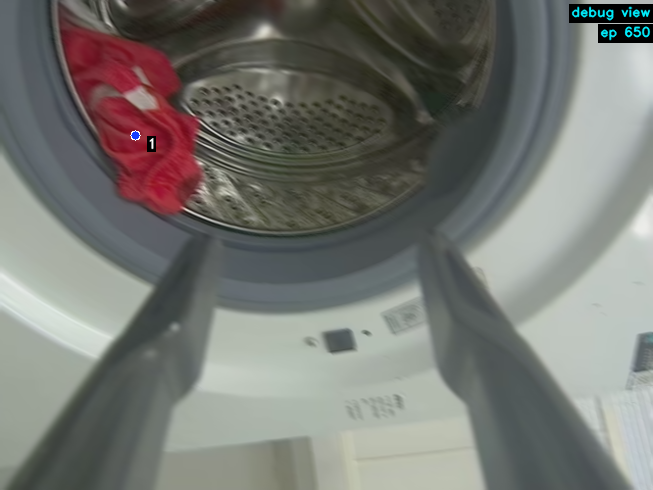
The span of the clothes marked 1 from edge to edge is 0.063 m.
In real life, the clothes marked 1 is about 0.162 m long.
